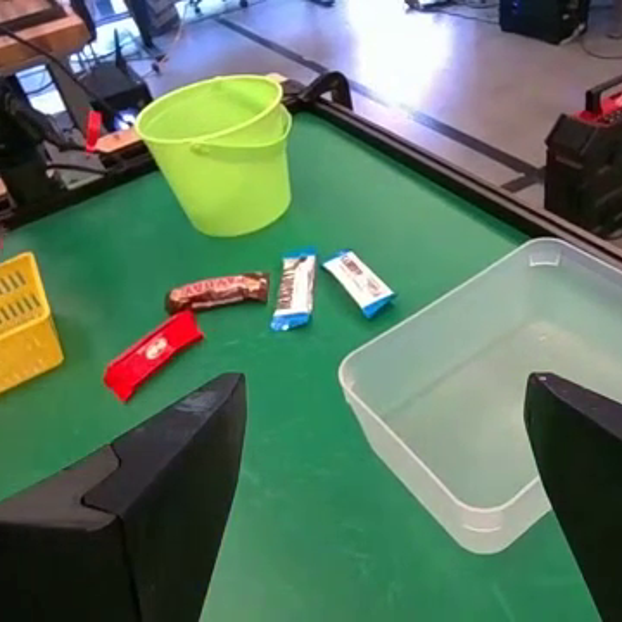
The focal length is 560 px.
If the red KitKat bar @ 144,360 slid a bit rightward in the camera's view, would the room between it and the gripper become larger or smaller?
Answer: smaller
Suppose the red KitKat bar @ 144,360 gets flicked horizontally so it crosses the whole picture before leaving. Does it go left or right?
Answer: right
